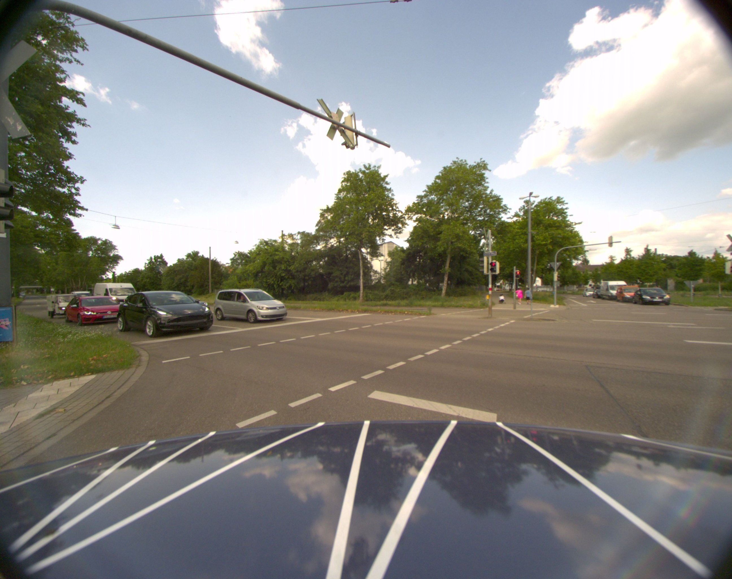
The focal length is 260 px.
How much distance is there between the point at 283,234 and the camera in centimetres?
3667

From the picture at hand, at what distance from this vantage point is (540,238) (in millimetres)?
30763

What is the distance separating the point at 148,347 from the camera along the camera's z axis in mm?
7969

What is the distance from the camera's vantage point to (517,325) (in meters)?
10.9

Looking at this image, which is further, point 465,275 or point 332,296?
point 465,275

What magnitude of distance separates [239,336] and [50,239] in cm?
3412

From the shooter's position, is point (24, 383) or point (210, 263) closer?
point (24, 383)

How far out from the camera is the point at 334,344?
7.77 m

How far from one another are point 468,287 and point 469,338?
91.1 ft

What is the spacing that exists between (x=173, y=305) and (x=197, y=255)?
64013 millimetres

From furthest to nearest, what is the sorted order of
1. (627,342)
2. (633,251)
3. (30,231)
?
(633,251) > (30,231) > (627,342)

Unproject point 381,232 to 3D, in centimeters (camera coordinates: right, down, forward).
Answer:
(124, -541, 2336)

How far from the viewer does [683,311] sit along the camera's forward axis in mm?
17474

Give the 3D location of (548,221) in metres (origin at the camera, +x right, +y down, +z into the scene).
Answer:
(22.11, -8.58, 31.31)

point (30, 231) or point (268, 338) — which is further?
point (30, 231)

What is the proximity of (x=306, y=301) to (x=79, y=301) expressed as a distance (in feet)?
72.5

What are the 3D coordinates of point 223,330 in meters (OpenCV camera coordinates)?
(-6.08, 1.61, 10.86)

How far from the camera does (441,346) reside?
7337mm

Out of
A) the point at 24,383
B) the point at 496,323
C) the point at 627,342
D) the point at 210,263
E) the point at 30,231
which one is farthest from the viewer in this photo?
the point at 210,263

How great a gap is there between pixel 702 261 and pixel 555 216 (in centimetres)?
2902

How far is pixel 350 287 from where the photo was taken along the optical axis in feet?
121

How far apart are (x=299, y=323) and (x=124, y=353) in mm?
6632

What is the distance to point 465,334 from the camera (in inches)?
359
